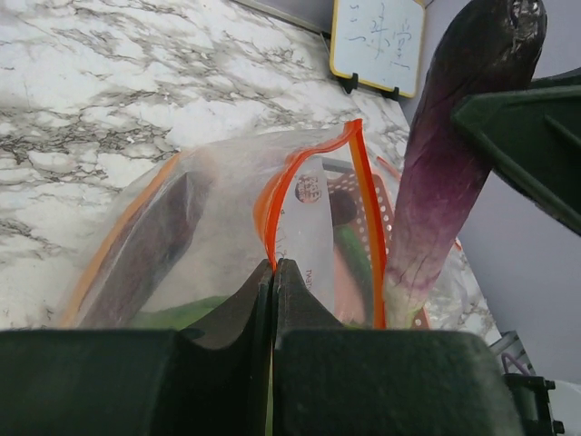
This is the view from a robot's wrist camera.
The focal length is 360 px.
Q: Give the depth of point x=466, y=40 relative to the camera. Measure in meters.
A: The camera is 0.15 m from point x=466, y=40.
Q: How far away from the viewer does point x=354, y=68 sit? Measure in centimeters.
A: It's roughly 71 cm from the lens.
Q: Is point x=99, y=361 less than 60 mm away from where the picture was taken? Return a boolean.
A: true
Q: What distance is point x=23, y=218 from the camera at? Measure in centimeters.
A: I'd say 31 cm.
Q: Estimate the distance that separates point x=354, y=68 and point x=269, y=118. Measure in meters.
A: About 0.26 m, straight-line.
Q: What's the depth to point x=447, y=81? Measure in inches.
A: Roughly 6 in from the viewpoint.
